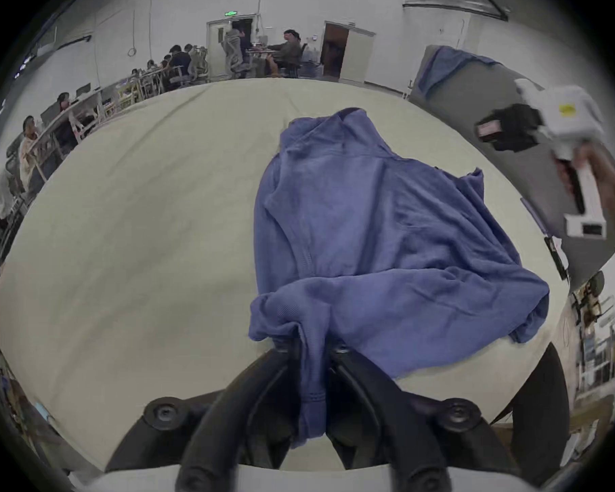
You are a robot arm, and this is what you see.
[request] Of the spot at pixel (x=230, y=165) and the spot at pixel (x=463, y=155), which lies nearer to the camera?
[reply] spot at pixel (x=230, y=165)
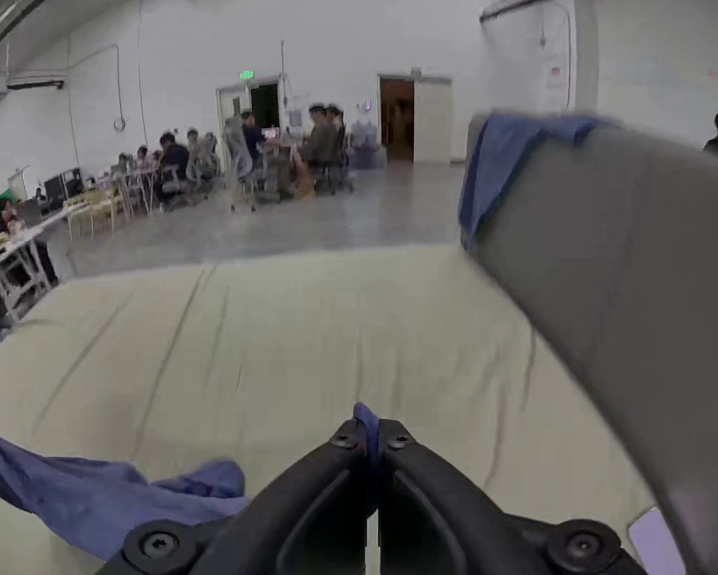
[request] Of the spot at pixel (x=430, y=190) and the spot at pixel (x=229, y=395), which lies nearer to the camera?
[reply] spot at pixel (x=229, y=395)
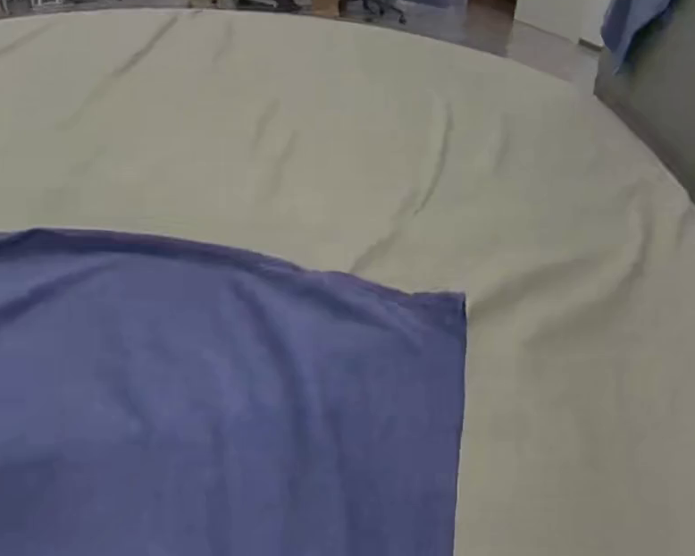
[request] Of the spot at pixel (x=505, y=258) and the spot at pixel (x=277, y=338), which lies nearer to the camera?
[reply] spot at pixel (x=277, y=338)
